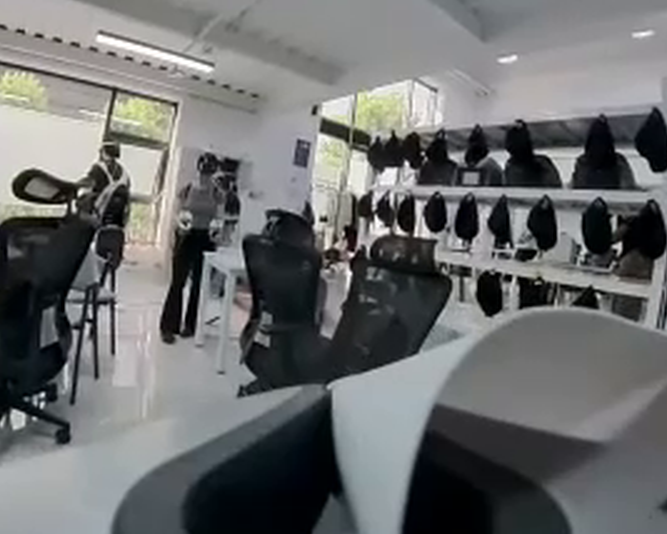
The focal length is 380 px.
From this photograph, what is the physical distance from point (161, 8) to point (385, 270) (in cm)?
299.6

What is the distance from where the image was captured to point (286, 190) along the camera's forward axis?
200.05 inches

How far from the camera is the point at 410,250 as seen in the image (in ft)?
5.445

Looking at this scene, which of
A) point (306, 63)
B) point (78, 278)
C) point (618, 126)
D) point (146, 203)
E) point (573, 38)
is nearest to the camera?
point (618, 126)

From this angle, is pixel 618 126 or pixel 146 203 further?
pixel 146 203

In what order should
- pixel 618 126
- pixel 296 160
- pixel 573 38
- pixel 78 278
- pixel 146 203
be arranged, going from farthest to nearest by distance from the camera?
pixel 296 160, pixel 146 203, pixel 573 38, pixel 78 278, pixel 618 126

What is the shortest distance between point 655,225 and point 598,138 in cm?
49.0

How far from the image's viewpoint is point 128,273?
4403mm

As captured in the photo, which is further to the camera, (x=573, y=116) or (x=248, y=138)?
(x=248, y=138)

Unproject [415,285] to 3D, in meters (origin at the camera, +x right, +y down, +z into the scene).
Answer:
(0.350, 0.084, 1.605)

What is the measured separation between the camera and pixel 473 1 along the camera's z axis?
2.236 meters

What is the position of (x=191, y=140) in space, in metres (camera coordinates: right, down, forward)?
(-1.734, -1.501, 4.215)

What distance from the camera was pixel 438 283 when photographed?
1.546m

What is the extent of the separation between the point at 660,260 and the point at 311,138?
453.9 centimetres

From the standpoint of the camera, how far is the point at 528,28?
2.226 metres

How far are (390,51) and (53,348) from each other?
3.507m

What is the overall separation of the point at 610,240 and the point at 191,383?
244.1 centimetres

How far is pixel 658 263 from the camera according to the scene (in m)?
1.395

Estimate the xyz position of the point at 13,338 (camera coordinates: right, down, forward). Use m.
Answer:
(-1.186, 0.310, 1.169)

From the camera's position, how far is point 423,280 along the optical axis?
5.224 ft

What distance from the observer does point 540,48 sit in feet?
7.670

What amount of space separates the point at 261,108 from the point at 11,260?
4174mm

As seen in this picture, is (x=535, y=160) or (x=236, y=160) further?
(x=236, y=160)
